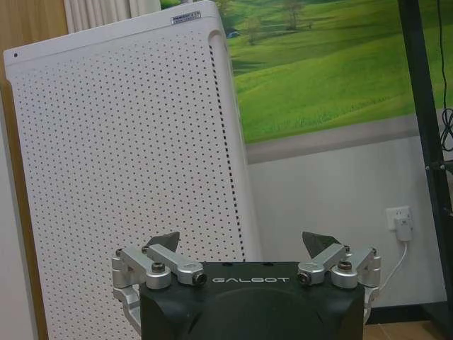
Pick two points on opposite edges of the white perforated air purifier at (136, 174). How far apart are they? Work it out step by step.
True size ~ 54.9 cm
Opposite edges: (28, 192), (244, 157)
Size in the image = sqrt((244 - 28)**2 + (192 - 157)**2) = 219 px
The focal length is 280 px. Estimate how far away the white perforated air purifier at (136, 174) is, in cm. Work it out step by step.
Distance from the camera = focal length * true size / size in the image = 280 * 54.9 / 219 = 70.2 cm
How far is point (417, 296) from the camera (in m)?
1.048
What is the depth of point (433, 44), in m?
1.026
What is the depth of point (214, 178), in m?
0.626
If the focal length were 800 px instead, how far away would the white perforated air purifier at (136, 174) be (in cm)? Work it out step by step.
Distance from the camera = focal length * true size / size in the image = 800 * 54.9 / 219 = 200.5 cm
